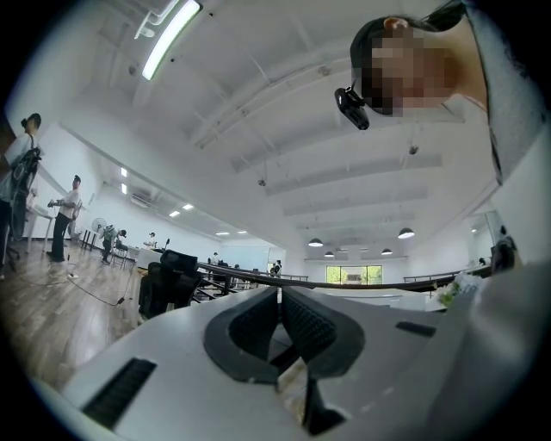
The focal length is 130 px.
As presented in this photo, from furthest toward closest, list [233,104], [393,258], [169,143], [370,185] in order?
[393,258] → [370,185] → [169,143] → [233,104]

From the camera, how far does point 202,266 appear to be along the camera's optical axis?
71.00 inches

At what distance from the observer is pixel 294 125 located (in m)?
2.193

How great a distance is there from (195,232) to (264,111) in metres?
5.235

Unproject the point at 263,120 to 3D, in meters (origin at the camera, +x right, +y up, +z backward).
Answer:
(-0.263, 1.939, -2.123)

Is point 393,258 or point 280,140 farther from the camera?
point 393,258

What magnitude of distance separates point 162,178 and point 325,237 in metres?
6.252

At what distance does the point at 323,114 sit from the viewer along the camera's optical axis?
188.1 centimetres

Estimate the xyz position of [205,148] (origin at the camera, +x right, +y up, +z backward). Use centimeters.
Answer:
(-175.7, 178.0, -271.8)

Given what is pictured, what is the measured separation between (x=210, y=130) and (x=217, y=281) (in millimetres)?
3830

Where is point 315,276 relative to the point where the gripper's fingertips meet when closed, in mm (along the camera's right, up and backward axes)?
(1751, -2502, -5371)

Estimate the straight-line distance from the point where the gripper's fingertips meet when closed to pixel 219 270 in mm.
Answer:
1719

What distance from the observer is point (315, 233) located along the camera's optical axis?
19.697ft

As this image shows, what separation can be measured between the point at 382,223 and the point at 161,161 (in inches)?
289.08

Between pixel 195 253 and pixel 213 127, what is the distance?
492.8cm

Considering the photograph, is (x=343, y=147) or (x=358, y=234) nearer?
(x=343, y=147)

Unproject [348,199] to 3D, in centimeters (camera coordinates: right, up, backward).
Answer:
(243.0, 72.6, -405.4)

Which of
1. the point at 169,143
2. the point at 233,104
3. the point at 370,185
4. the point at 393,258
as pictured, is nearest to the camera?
the point at 233,104

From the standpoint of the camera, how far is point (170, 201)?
442.6cm

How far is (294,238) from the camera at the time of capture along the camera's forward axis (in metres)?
6.052

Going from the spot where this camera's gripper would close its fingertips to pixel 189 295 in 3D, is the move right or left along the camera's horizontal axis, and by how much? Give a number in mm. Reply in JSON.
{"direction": "left", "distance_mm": 874}

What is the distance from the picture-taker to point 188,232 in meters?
4.943

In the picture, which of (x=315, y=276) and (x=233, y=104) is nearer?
(x=233, y=104)

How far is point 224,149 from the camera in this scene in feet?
9.201

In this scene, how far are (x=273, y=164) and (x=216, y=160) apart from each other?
149.1cm

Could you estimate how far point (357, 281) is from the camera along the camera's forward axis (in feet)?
16.113

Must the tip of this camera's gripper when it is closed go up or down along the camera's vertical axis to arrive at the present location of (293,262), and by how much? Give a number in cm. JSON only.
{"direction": "down", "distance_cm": 179.2}
